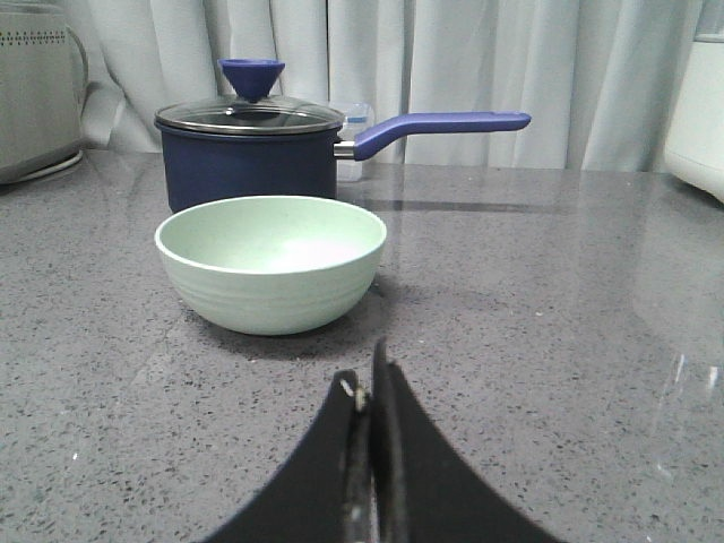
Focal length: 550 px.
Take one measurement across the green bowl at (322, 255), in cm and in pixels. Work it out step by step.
True span ≈ 11.3 cm
Edges: (163, 265), (377, 265)
Apparent span = 377 - 163 = 214 px
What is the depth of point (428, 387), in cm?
27.5
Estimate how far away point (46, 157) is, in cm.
60.8
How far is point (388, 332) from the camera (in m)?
0.326
